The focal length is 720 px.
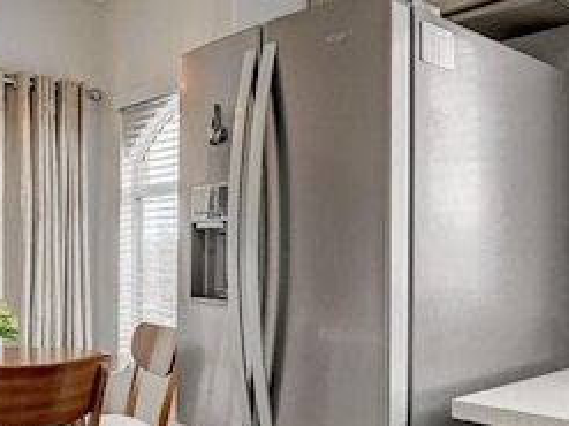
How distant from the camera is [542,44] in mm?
2198

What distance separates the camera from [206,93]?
1961mm

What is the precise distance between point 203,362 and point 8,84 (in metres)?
3.10

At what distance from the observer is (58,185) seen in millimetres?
4535

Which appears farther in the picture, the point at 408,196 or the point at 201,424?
the point at 201,424

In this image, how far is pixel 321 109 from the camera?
1.63 metres

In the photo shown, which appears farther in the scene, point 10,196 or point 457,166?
point 10,196

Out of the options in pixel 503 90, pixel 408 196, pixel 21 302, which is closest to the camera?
pixel 408 196

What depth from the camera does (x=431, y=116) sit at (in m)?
1.56

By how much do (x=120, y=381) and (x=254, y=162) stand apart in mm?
3103

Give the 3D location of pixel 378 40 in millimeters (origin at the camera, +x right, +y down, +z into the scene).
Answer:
(205, -359, 1519)

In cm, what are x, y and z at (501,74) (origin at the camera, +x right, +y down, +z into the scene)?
(55, -35, 178)

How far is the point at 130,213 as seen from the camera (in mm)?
4590

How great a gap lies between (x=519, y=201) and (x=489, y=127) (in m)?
0.22

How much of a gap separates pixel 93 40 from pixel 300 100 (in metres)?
3.55

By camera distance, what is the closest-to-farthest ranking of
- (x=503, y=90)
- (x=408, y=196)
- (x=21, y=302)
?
(x=408, y=196) → (x=503, y=90) → (x=21, y=302)

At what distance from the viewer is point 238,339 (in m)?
1.73

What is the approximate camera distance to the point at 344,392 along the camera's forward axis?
152cm

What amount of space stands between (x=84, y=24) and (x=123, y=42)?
0.35m

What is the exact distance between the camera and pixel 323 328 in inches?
62.3

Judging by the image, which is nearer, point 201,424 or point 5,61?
point 201,424

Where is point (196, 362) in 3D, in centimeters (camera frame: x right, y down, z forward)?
(-23, 41, 193)

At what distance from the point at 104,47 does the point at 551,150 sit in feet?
11.8
